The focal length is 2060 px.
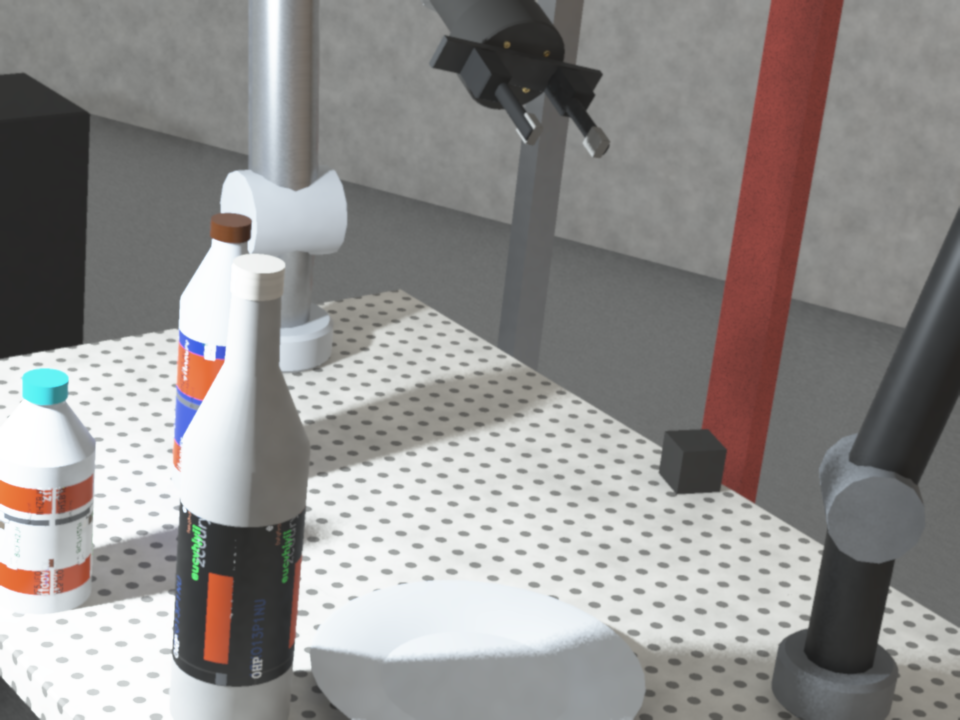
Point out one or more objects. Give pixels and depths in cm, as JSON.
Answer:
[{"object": "cube", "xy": [692, 461], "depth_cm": 163.8}, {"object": "bottle", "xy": [46, 500], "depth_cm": 134.6}]

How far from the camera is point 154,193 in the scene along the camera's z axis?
16.160ft

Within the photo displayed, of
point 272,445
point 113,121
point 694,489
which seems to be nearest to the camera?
point 272,445

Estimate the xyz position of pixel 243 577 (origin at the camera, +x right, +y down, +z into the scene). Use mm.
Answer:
(-140, 129, 1222)

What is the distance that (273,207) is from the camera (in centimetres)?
172.7

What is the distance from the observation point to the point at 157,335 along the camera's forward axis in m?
1.83

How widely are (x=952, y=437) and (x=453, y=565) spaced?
2.77 metres

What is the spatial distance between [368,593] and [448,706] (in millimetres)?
126

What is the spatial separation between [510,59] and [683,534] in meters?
0.41

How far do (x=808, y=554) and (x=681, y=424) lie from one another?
8.026 ft

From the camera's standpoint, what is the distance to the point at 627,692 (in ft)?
4.39

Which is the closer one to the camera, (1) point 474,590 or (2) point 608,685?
(2) point 608,685

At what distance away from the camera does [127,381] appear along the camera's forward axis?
1.73 m

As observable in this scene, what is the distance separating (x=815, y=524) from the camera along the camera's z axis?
3.68 meters

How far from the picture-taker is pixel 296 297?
177.8cm

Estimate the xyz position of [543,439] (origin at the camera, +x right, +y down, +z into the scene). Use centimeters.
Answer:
(5.3, 6.6, 171.5)

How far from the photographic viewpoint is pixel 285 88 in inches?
67.50

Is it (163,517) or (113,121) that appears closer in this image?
(163,517)
